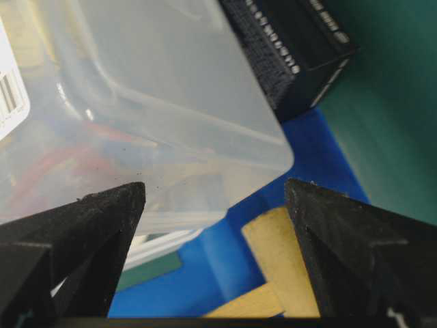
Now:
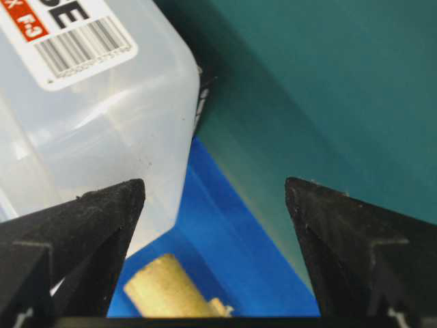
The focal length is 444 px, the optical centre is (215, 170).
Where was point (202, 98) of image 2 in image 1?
[339, 68]
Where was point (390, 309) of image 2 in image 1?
on the gripper
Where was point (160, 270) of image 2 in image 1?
[279, 217]
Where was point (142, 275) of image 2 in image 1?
[263, 218]
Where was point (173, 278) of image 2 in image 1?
[291, 227]
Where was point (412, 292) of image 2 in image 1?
on the gripper
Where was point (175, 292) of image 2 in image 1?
[292, 240]
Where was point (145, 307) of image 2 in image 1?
[261, 248]
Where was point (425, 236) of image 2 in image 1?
on the gripper
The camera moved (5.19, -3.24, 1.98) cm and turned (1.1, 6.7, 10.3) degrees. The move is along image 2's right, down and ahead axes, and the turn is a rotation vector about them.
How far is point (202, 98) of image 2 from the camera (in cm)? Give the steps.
In image 1: (339, 68)
Lens distortion: small
With the camera's turn undone = (339, 68) rotated by (-1.1, -6.7, -10.3) degrees = (266, 64)
Parallax in x = 266 - 202 = 64 px
Pixels from centre = 266 - 215 = 51 px
Depth = (focal length · move right - pixels from centre · move ahead) / parallax = (444 · 5.19 - 51 · 1.98) / 64 = (2304.36 - 100.98) / 64 = 2203.38 / 64 = 34.4 cm
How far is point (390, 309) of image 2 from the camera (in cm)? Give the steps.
In image 1: it moves with the camera, so can't triangulate
Depth ≈ 8.0 cm
